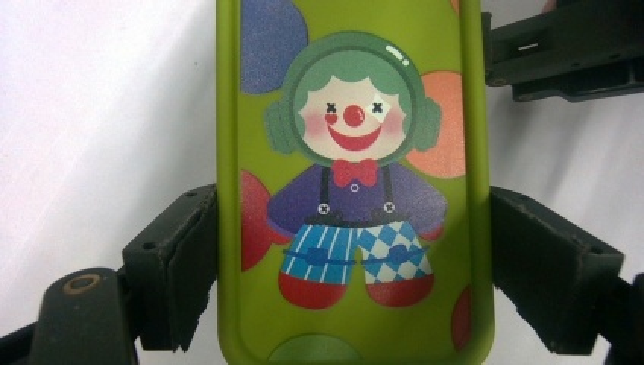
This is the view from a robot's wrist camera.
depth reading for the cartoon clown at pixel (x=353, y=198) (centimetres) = 8.5
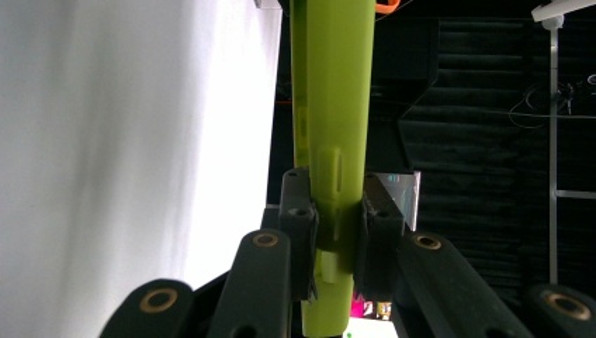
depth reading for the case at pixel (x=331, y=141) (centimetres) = 7.7
